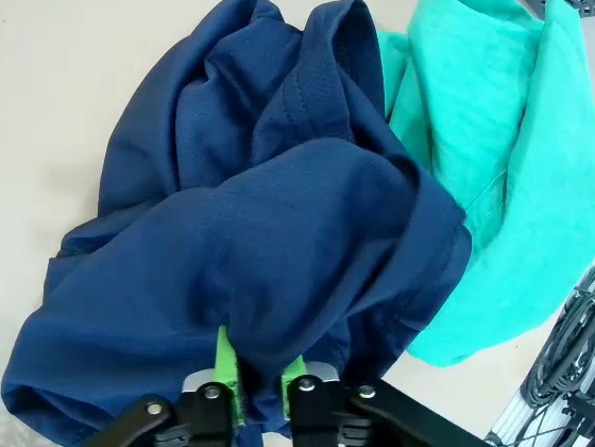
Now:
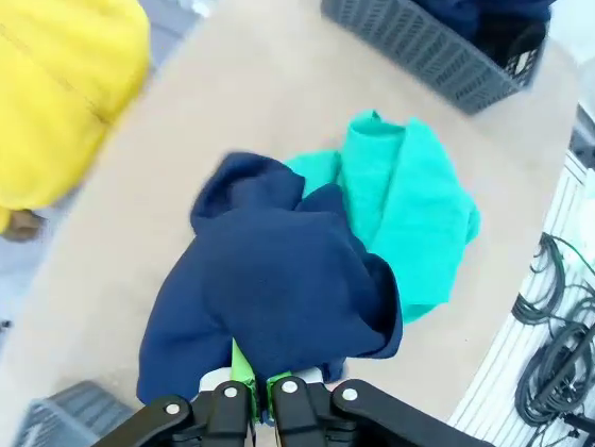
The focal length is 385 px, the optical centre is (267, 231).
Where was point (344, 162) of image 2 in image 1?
[425, 58]
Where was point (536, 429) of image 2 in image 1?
[534, 410]
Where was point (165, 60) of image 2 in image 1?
out of view
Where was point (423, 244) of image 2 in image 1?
[552, 254]
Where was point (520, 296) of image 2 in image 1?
hidden
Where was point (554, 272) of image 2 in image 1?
hidden
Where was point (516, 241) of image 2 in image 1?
hidden
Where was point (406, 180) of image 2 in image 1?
[559, 127]
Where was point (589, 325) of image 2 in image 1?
out of view
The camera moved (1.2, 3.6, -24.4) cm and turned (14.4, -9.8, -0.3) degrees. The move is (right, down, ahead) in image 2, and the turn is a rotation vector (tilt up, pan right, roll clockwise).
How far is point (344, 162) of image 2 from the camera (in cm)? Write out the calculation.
In image 1: (425, 58)
Lens distortion: too large to triangulate
Depth by eye ≈ 38.5 cm
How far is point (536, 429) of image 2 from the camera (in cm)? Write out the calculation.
In image 1: (534, 410)
Lens distortion: too large to triangulate
Depth by eye ≈ 60.5 cm
